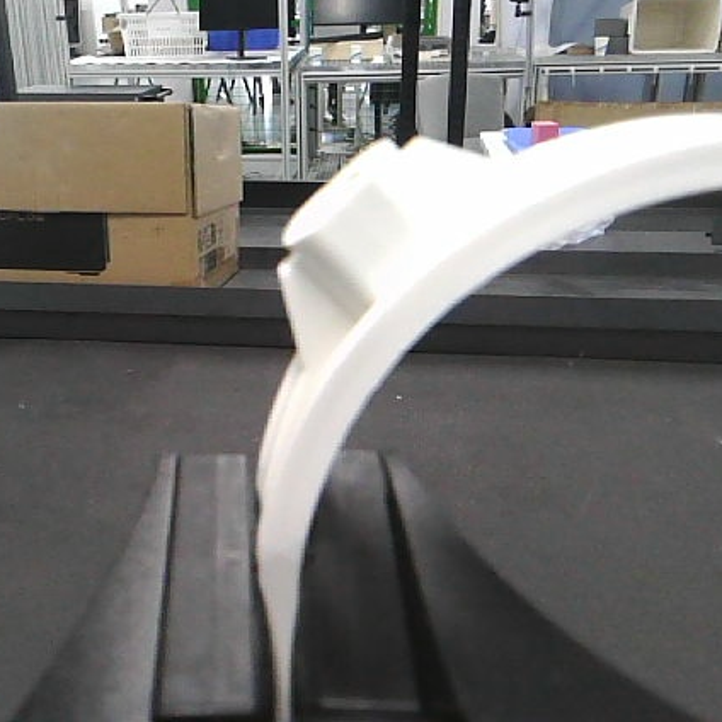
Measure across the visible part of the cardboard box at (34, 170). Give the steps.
Real size: about 21.0 cm
Opposite edges: (34, 104), (34, 280)
Size in pixels = 280 - 104 = 176 px
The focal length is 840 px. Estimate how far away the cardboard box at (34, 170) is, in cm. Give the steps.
Depth = focal length * real size / size in pixels = 840 * 21.0 / 176 = 100.2 cm
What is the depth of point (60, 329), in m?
1.032
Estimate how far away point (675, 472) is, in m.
0.729
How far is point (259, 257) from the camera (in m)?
1.235
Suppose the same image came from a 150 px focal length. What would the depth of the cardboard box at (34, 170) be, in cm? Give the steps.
Depth = focal length * real size / size in pixels = 150 * 21.0 / 176 = 17.9 cm
